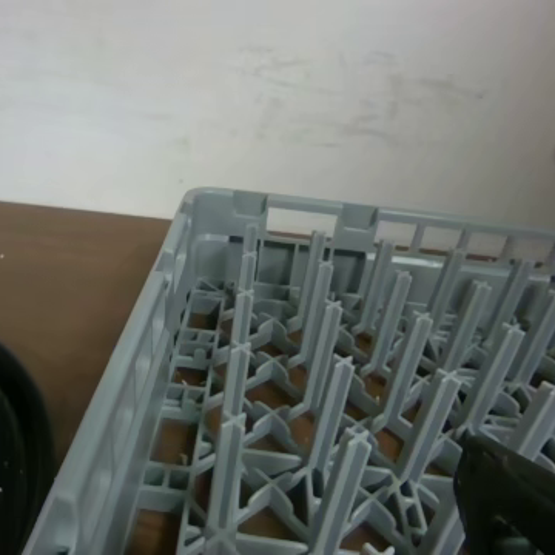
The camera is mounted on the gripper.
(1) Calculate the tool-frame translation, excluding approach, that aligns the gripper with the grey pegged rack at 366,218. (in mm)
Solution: You'd move 138 millimeters to the right and 66 millimeters down.
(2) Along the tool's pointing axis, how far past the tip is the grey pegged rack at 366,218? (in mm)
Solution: Still 351 millimeters.
